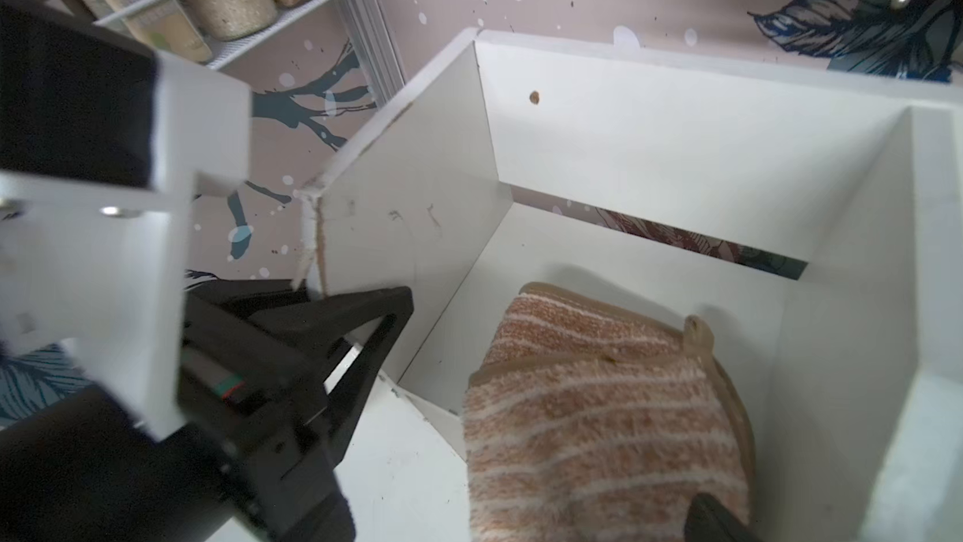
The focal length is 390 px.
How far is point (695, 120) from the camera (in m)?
0.178
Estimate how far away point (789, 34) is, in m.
0.383
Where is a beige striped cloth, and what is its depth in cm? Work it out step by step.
Pixel: (606, 427)
Opposite edges: (466, 441), (749, 503)
Apparent size = sqrt((749 - 466)**2 + (503 - 441)**2) = 290 px
True size ~ 11.1 cm
Distance = focal length * true size / apparent size = 390 * 11.1 / 290 = 14.9 cm
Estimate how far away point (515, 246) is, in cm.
26.2
